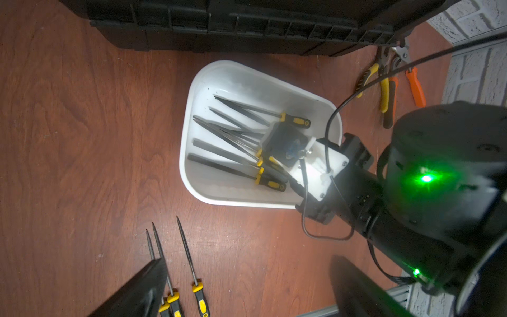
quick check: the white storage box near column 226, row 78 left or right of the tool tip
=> left
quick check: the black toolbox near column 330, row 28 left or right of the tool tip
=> right
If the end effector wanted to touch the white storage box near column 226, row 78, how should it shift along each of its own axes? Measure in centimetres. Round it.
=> left 3 centimetres, up 7 centimetres and forward 20 centimetres
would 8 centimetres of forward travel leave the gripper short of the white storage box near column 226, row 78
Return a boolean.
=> true
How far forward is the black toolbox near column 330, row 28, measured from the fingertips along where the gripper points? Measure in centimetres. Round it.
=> 19 centimetres
